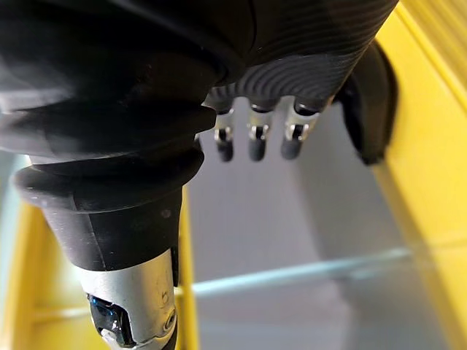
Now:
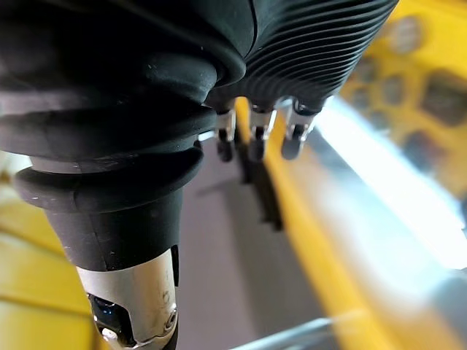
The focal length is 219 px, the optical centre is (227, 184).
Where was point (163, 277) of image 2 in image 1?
on the gripper
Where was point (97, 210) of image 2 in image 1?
on the gripper
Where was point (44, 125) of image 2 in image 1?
on the gripper
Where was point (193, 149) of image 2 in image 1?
on the gripper
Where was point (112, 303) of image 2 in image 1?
on the gripper
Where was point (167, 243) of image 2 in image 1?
on the gripper
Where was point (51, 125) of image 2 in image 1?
on the gripper
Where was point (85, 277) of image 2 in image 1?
on the gripper
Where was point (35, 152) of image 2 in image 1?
on the gripper
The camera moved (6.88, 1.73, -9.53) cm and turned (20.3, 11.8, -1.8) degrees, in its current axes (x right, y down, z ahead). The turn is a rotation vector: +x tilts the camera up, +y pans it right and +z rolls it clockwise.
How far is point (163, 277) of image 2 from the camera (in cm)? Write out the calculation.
In image 1: it moves with the camera, so can't triangulate
Depth by eye: about 8.0 cm
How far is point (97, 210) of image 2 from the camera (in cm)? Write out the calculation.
In image 1: it moves with the camera, so can't triangulate
Depth by eye: about 5.7 cm
